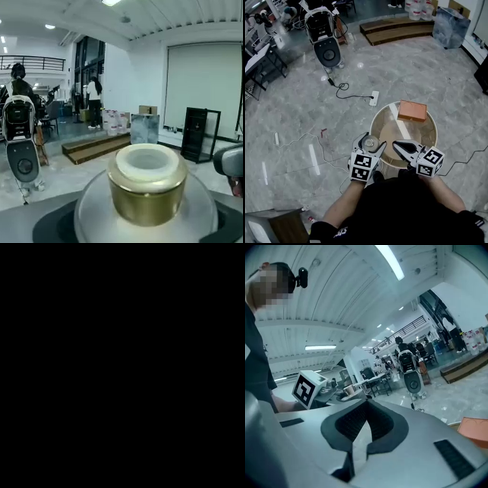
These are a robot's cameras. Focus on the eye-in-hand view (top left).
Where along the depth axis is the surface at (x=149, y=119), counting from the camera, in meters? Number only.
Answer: 2.50
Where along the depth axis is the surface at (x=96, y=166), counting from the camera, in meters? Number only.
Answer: 1.91
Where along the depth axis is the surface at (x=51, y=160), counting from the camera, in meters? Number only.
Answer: 2.09
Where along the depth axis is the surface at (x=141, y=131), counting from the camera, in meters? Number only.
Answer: 2.63
